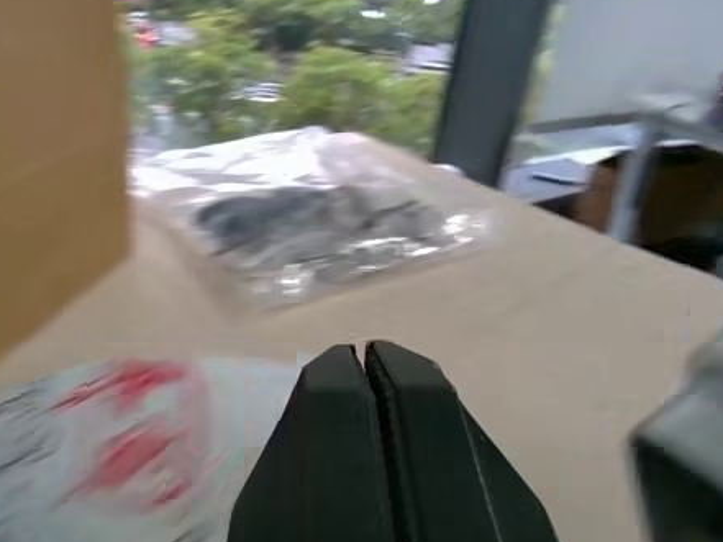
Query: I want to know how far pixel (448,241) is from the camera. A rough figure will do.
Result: About 58 centimeters
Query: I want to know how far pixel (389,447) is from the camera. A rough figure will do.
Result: About 7 centimeters
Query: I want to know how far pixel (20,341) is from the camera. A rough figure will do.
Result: About 39 centimeters
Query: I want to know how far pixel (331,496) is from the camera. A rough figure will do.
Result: About 6 centimeters
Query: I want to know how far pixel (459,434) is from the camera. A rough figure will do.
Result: About 7 centimeters
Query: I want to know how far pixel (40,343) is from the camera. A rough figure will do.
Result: About 40 centimeters
